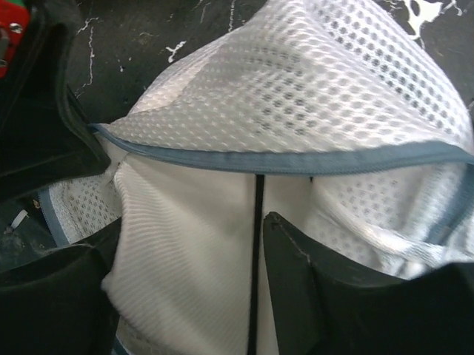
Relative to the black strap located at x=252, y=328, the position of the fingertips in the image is higher.
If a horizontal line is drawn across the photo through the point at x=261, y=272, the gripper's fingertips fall above it.
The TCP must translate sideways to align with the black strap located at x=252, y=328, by 2.4 centimetres right.
